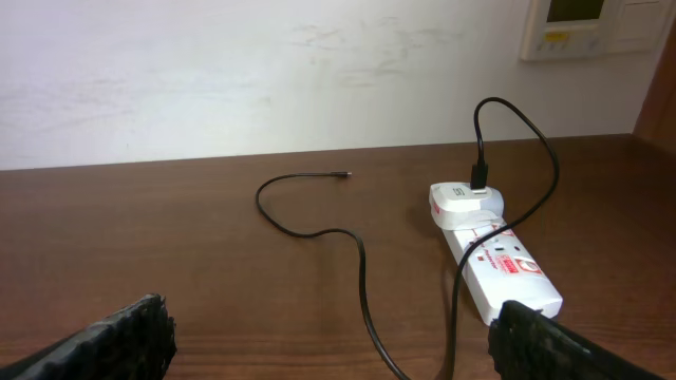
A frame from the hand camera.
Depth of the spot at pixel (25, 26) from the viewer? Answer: roughly 51.2 cm
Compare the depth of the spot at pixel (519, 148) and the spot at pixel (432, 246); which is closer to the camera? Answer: the spot at pixel (432, 246)
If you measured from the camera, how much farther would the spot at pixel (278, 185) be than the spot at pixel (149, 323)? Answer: roughly 43.8 cm
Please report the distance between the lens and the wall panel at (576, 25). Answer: roughly 52.1 cm
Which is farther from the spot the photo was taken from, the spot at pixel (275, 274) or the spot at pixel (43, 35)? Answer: the spot at pixel (43, 35)
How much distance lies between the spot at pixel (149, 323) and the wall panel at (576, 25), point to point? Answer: roughly 66.7 cm
